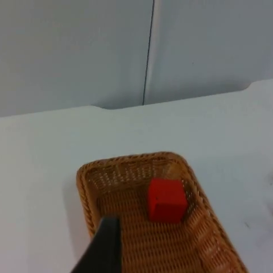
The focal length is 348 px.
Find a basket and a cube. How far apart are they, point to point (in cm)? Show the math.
Basket: at (87, 177), depth ≈ 56.5 cm
Cube: at (167, 199), depth ≈ 52.9 cm
Offset across the image ≈ 12.7 cm
Depth offset = 56.5 − 52.9 = 3.6 cm
Straight-line distance = √(offset across the image² + depth offset²) = √(12.7² + 3.6²) = 13.2 cm
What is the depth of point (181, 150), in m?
0.706
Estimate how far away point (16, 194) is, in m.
0.604
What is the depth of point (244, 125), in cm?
77.5
